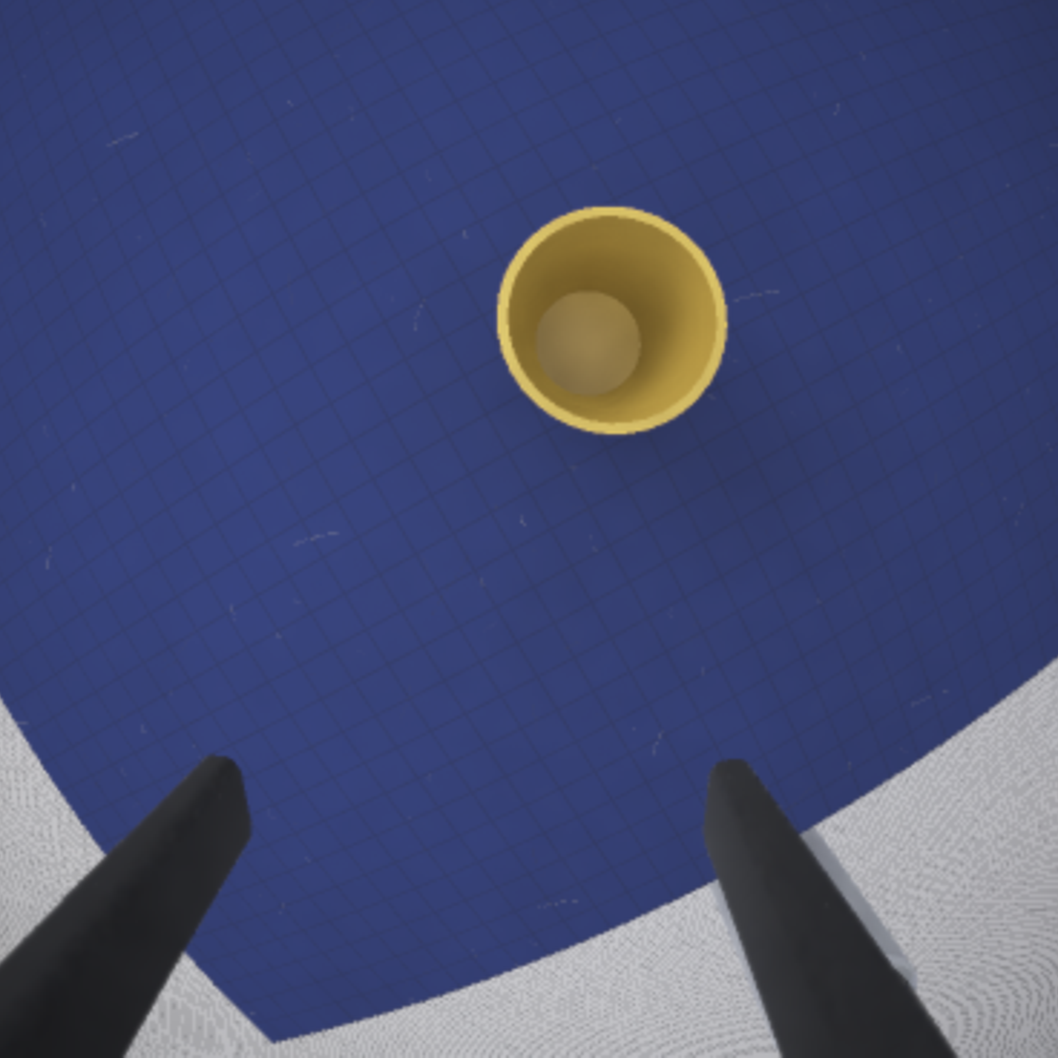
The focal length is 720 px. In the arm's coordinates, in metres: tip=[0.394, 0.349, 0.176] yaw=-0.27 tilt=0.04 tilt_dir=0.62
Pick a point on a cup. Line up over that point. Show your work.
Cup: pixel (610, 320)
Spot straight below the gripper: (497, 560)
Offset right in the picture ≈ 0.045 m
Offset up in the picture ≈ 0.093 m
Picture right, in the arm's axes = (cos(yaw), sin(yaw)) = (cos(-0.27), sin(-0.27)) = (0.964, -0.267)
Picture up, in the arm's axes = (-sin(yaw), cos(yaw)) = (0.267, 0.964)
Move = offset right × picture right + offset up × picture up = 0.045 × (0.964, -0.267) + 0.093 × (0.267, 0.964) = (0.068, 0.078) m
Goal = tip + move = (0.394, 0.349) + (0.068, 0.078) = (0.462, 0.427) m
Length of the move = √(0.068² + 0.078²) = 0.103 m
Lined up before the move (within 0.02 m)? 0.103 ≥ 0.02, so no
